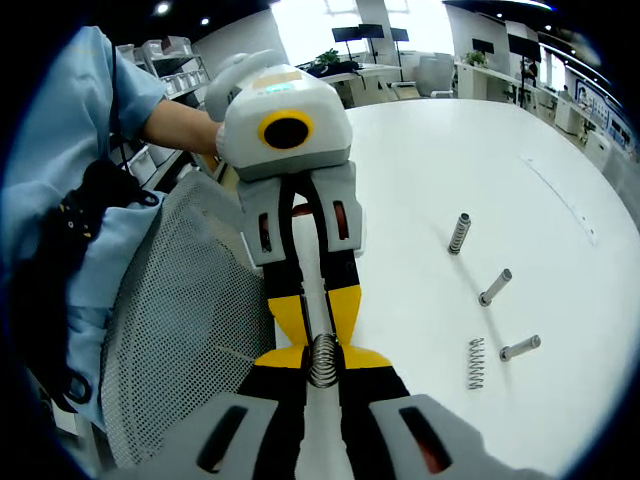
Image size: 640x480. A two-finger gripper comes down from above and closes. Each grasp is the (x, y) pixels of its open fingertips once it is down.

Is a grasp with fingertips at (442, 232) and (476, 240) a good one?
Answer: Yes

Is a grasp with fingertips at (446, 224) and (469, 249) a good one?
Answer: Yes

